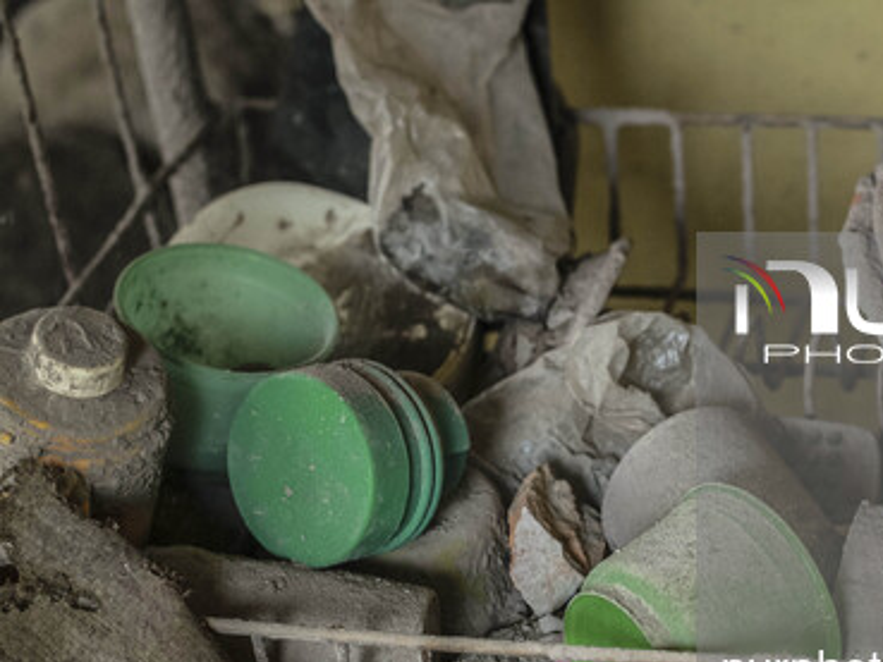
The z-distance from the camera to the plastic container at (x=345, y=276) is 114 cm.
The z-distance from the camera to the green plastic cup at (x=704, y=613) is 89 cm.
